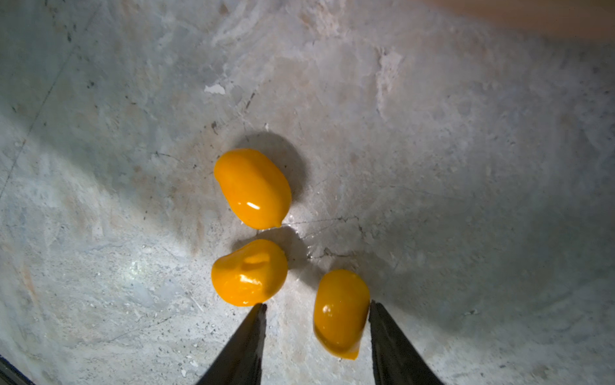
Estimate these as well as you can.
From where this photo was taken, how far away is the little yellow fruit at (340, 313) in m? 0.093 meters
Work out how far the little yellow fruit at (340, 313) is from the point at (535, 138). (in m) 0.099 meters
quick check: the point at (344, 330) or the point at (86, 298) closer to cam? the point at (344, 330)
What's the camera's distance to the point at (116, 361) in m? 0.166 meters
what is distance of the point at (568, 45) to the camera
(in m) 0.074 meters
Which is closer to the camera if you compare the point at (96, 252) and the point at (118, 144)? the point at (118, 144)
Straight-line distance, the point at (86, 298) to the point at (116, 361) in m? 0.048 meters
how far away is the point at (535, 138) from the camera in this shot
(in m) 0.081 meters
